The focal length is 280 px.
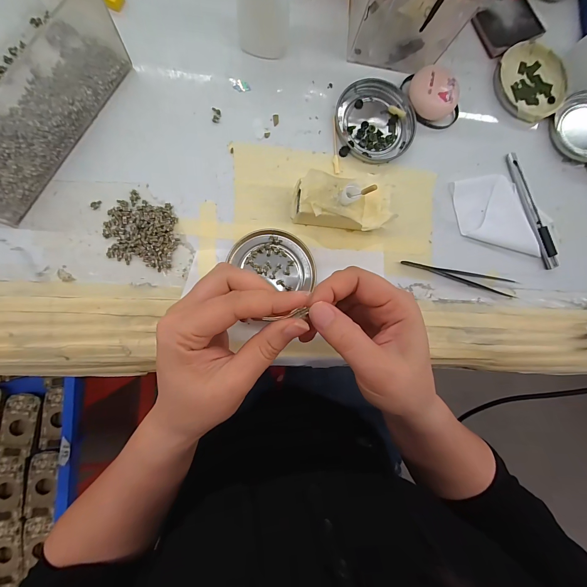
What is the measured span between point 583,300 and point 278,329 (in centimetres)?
34.7

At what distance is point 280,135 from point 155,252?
15.8cm

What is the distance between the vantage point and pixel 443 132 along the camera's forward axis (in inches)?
11.51

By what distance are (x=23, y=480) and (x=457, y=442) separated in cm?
63.9

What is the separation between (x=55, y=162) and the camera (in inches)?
9.16

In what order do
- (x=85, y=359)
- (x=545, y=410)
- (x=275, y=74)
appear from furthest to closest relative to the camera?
(x=545, y=410)
(x=275, y=74)
(x=85, y=359)

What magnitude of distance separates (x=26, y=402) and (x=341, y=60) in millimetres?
664

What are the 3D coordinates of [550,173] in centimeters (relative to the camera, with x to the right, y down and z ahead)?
(27.4, -12.8, 30.2)

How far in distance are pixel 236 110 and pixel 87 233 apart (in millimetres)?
171

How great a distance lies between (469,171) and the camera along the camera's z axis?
0.956 ft

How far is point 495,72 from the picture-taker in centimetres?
29.9

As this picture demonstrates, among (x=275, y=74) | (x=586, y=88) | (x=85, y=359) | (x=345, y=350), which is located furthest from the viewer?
(x=586, y=88)

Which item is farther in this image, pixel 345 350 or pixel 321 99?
pixel 321 99

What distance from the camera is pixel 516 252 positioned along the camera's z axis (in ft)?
0.962

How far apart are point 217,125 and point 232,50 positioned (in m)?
0.076

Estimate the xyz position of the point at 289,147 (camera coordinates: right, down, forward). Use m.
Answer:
(-0.004, -0.138, 0.268)

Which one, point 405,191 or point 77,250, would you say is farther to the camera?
point 405,191

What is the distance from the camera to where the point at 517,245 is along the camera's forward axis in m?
0.292

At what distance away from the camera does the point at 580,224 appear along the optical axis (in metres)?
0.307

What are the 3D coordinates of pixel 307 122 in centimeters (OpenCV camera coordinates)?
(1.3, -16.4, 27.1)

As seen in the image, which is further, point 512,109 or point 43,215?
point 512,109

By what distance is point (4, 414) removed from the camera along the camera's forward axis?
0.459m

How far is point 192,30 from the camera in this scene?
0.862ft
